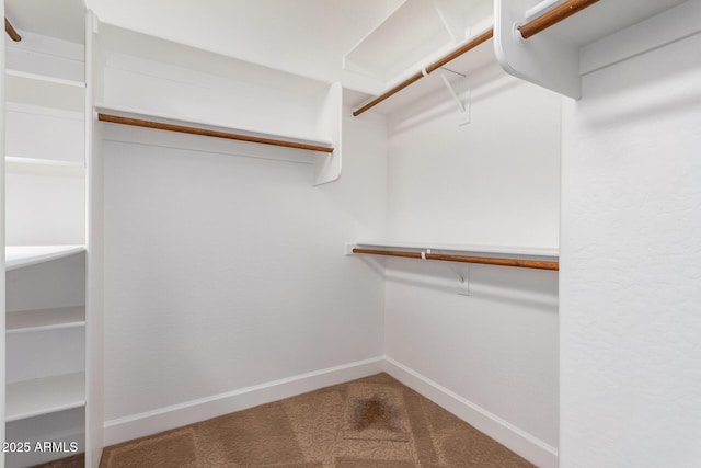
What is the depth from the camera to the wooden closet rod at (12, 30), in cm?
124.4
